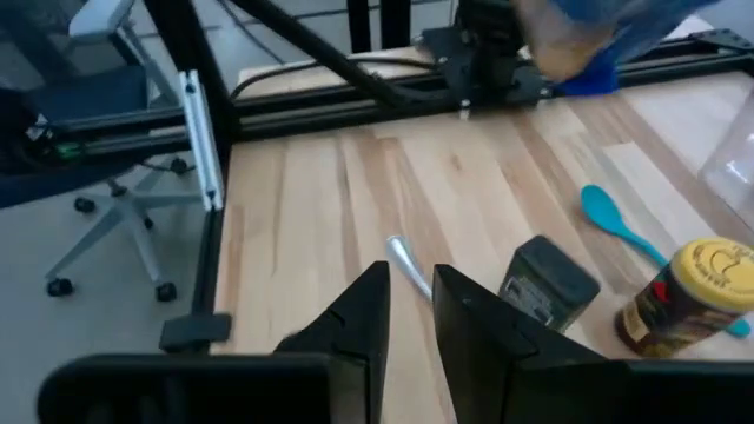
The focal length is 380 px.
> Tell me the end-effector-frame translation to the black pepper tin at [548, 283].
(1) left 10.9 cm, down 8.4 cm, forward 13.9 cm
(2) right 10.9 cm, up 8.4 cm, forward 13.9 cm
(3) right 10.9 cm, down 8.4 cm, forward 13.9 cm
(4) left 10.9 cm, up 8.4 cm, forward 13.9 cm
(3)
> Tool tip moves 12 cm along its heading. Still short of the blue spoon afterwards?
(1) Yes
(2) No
(1)
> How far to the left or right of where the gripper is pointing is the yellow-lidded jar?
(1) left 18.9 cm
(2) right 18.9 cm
(2)
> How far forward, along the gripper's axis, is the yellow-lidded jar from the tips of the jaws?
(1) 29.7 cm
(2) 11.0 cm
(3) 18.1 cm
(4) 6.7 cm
(2)
